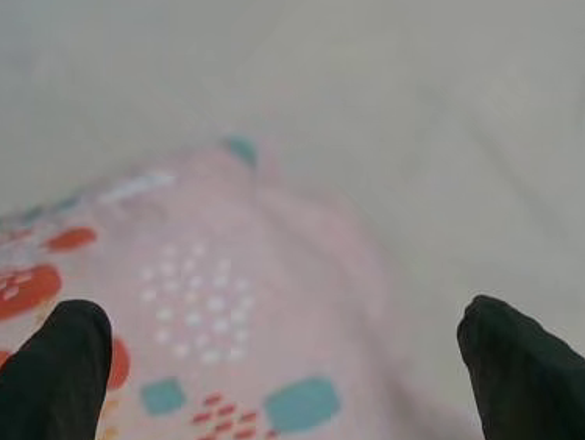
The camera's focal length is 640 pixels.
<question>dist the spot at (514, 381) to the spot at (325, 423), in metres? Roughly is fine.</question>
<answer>0.21 m</answer>
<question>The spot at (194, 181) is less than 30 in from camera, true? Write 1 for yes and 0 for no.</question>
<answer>1</answer>
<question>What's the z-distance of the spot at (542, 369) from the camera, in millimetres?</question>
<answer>85 mm</answer>
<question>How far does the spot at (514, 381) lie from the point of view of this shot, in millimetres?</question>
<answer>90 mm</answer>
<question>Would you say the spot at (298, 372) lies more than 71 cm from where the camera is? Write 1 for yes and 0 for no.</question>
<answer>0</answer>
